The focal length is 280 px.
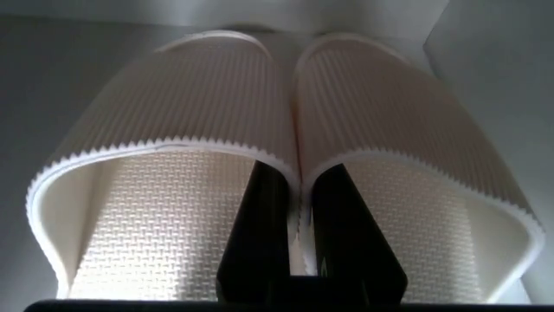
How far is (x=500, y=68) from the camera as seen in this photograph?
0.269 m

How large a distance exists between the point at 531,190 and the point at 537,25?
139 mm

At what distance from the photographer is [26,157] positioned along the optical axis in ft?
0.656

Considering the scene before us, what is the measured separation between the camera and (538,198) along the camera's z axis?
0.234 metres

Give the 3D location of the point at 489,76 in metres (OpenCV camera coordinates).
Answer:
(0.218, -0.077, 0.282)

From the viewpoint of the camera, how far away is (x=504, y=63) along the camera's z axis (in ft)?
0.871

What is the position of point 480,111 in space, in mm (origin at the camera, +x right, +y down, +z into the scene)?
(219, -44, 296)

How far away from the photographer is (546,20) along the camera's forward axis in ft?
0.746

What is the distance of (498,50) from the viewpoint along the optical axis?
26.9 centimetres

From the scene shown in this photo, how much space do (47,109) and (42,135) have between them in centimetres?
2.4

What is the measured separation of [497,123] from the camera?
0.909ft

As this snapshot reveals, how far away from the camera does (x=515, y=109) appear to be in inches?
10.10

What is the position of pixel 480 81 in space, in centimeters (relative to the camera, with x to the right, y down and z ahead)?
(21.7, -7.6, 29.3)

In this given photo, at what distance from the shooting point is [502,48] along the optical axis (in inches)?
10.44
